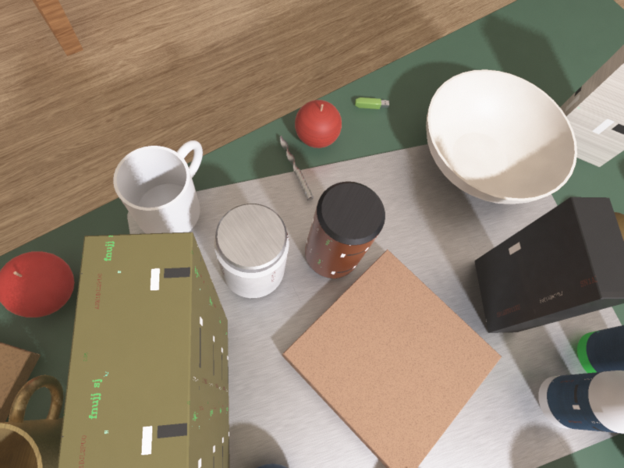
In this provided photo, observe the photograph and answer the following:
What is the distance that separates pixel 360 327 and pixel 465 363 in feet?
0.387

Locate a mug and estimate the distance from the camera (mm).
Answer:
[33,430], 323 mm

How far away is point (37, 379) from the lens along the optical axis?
35.3cm

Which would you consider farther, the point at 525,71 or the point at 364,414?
the point at 525,71

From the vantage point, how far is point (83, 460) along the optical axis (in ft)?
0.590

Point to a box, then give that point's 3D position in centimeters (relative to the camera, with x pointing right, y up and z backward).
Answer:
[392,362], at (8.5, -13.5, -44.5)

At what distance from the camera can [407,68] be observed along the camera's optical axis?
634mm

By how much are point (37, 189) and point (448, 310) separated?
1245 millimetres

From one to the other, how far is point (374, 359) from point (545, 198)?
335mm

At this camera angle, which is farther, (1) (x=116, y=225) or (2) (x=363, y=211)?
(1) (x=116, y=225)

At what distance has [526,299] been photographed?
0.423 metres

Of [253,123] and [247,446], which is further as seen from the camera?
[253,123]

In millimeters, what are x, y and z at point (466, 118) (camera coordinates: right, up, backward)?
(218, 163, -595)

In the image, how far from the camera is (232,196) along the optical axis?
1.710 feet

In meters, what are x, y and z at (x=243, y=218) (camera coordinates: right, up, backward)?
(-0.064, 0.015, -0.396)

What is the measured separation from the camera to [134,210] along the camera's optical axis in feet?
1.383

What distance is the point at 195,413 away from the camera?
0.209 metres

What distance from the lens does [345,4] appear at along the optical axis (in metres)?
1.662

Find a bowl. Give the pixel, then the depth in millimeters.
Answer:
(500, 137), 595 millimeters

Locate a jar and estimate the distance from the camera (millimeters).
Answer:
(251,249), 385 millimeters

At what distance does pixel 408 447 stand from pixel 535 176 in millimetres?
376
